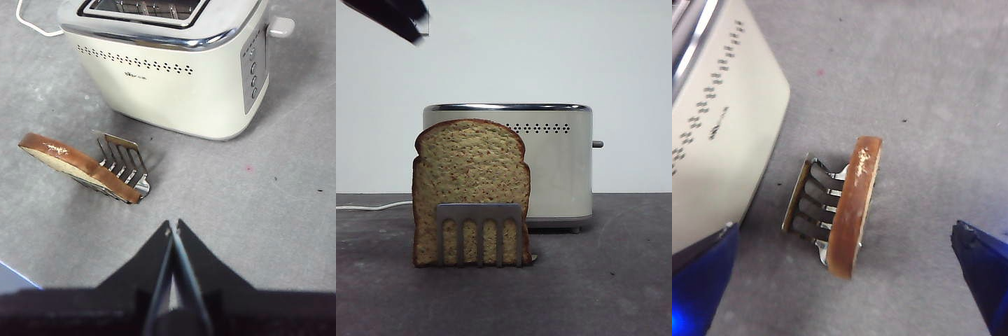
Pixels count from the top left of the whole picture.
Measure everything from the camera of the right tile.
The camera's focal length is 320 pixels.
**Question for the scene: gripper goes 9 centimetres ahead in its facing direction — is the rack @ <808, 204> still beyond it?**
yes

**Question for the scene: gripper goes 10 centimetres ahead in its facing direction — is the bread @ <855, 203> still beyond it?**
no

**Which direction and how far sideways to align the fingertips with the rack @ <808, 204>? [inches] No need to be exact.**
2 left

